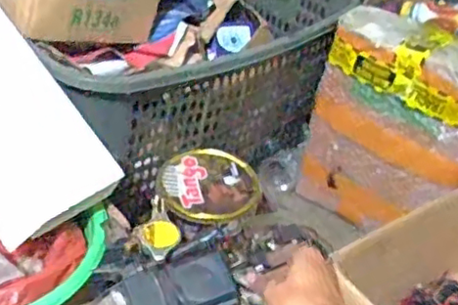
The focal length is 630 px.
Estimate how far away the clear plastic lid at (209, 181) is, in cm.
90.3
